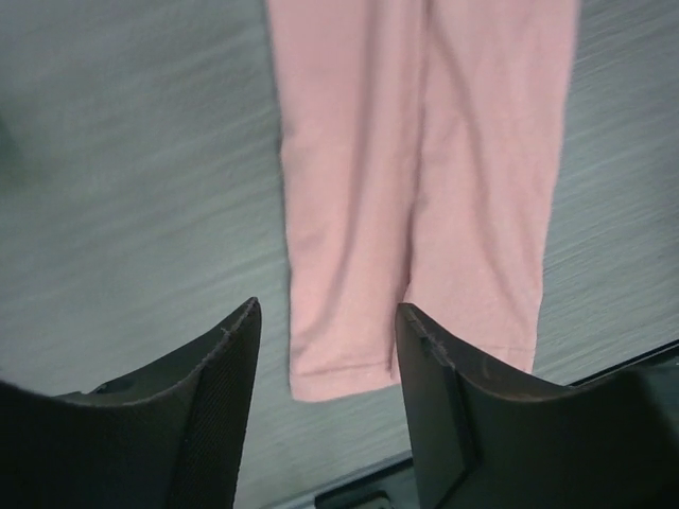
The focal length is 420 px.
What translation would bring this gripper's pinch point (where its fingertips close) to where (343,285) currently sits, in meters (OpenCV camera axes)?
(0.006, 0.005, 0.188)

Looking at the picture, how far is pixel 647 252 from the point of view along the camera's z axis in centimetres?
36.8

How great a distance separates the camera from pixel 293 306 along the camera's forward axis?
0.335 m

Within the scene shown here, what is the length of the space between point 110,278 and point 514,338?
340mm

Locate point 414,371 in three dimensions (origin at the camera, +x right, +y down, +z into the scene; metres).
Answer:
(0.021, 0.033, 0.120)

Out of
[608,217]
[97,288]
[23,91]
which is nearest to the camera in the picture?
[23,91]

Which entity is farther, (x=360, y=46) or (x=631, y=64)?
(x=631, y=64)

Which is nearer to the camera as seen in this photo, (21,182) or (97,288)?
(21,182)

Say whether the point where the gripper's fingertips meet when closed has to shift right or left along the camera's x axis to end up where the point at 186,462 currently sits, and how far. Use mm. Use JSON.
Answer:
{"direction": "left", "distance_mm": 25}

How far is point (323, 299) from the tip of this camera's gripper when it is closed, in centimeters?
19.0

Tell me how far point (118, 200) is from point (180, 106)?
0.081 meters

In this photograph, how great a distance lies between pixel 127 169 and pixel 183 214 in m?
0.048

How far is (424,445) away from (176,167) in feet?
0.846

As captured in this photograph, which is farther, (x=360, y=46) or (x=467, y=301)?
(x=467, y=301)

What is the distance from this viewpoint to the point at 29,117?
273 mm

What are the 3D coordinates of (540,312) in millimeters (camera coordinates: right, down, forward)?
(179, 50, 371)

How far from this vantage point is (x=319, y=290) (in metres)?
0.335

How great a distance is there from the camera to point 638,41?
312mm

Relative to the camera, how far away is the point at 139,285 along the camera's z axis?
0.315 metres

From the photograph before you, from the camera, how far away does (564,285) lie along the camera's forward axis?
366mm

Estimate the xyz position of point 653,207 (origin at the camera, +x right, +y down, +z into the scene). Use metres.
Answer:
(0.270, -0.043, 0.355)

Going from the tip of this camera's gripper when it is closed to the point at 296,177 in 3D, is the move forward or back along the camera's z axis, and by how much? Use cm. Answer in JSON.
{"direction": "forward", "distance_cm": 15.8}

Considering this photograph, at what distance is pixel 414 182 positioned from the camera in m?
0.321

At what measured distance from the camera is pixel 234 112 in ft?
0.948

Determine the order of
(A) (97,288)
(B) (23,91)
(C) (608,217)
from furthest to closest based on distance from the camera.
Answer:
1. (C) (608,217)
2. (A) (97,288)
3. (B) (23,91)

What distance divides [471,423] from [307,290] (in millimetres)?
265

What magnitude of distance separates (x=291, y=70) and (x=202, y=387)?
25.5 centimetres
